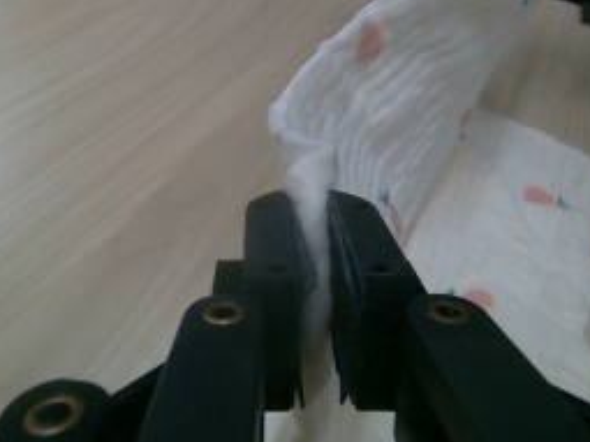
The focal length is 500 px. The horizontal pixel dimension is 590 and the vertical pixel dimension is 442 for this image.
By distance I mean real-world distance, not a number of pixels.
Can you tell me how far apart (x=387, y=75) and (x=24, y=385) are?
17.2 centimetres

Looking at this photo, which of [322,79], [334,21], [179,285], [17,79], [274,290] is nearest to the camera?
[274,290]

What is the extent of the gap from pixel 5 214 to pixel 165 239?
7.7cm

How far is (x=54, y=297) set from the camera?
20.3cm

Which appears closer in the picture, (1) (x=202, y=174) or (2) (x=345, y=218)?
(2) (x=345, y=218)

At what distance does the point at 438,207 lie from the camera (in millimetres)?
265

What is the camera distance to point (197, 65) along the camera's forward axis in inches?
12.82

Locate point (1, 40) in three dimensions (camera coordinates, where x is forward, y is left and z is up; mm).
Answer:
(314, 195, 120)

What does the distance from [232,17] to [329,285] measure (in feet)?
1.067

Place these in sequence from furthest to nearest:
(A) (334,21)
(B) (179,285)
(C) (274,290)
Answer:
(A) (334,21)
(B) (179,285)
(C) (274,290)

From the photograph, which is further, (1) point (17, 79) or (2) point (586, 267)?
(1) point (17, 79)

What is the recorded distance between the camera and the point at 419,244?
0.244 metres

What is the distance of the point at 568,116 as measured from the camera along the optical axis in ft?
1.132

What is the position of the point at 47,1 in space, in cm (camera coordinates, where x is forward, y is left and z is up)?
(35.2, 18.3, 16.3)

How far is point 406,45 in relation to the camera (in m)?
0.182

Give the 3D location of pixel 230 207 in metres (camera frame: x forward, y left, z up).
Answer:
(0.250, 0.033, 0.007)

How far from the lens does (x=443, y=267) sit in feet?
0.780

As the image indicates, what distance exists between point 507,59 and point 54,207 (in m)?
0.336

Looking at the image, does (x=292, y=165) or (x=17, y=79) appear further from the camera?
(x=17, y=79)

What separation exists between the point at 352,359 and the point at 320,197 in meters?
0.045

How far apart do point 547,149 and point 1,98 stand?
1.077ft

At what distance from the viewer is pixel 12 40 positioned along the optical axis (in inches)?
12.43

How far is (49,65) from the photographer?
0.995 feet
